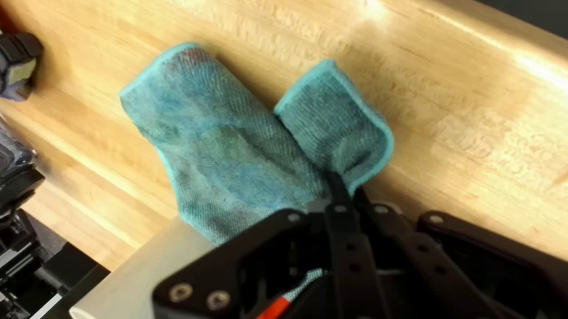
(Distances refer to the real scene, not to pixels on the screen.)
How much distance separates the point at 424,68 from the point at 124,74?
208 millimetres

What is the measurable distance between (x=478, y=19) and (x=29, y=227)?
683.4 cm

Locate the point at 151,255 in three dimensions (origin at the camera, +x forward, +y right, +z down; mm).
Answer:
(269, -110, 79)

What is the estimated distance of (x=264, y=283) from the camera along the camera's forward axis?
106 mm

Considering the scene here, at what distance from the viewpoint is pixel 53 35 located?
0.257m

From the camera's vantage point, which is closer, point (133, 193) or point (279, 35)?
point (279, 35)

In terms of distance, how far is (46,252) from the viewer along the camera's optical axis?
18.632 ft

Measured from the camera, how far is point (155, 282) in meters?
0.249

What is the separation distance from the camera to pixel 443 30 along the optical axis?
134mm

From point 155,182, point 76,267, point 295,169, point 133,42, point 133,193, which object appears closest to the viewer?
point 295,169

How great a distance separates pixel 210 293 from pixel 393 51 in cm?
12.5

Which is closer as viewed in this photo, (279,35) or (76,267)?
(279,35)

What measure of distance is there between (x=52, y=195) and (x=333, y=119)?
0.501 metres

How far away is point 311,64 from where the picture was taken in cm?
17.0

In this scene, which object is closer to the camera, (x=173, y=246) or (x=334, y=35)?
(x=334, y=35)

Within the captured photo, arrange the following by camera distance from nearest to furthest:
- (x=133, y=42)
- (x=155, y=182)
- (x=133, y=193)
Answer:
1. (x=133, y=42)
2. (x=155, y=182)
3. (x=133, y=193)

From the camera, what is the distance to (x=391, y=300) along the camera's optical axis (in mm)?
84

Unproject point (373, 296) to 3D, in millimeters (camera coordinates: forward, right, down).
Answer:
(74, 20, 31)

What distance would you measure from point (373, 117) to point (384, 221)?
51 mm

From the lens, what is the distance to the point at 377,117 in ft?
0.482

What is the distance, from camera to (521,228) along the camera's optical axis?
0.168 meters

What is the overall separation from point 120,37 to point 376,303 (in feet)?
0.763

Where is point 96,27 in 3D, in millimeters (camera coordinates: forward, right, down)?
(229, -132, -93)
